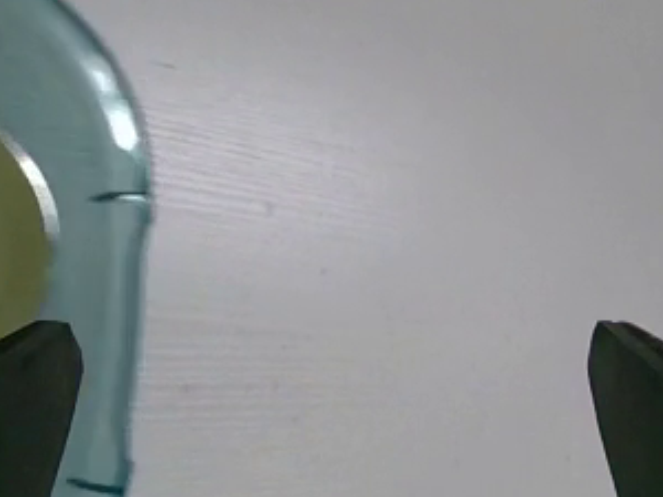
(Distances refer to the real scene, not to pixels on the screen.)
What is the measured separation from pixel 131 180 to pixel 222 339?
0.120m

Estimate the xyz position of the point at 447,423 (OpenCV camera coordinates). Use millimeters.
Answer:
(62, 93, 461)

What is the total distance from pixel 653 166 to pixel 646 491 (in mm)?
476

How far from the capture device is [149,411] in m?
0.381

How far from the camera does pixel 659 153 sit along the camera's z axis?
56.4 centimetres

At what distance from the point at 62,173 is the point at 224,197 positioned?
115mm

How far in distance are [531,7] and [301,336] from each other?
250 millimetres

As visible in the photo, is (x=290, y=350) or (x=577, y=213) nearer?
(x=290, y=350)

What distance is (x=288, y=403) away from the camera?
0.415m

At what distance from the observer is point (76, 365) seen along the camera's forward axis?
0.505ft

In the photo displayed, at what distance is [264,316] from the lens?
1.353 ft

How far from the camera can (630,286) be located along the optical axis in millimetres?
540

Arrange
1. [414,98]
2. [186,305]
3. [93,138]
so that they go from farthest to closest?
[414,98] → [186,305] → [93,138]

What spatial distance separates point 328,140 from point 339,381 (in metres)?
0.121

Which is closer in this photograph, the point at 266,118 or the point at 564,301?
the point at 266,118

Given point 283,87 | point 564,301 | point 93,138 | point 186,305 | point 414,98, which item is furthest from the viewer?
point 564,301

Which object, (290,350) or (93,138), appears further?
(290,350)

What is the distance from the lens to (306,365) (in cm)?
42.2

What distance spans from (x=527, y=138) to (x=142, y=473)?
286 millimetres

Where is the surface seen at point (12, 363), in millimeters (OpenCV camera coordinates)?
(-46, 16, 126)

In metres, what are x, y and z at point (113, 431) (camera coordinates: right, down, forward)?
(-0.073, 0.062, 0.295)

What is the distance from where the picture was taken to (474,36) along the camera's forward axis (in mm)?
490

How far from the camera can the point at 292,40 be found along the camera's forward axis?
0.432 metres
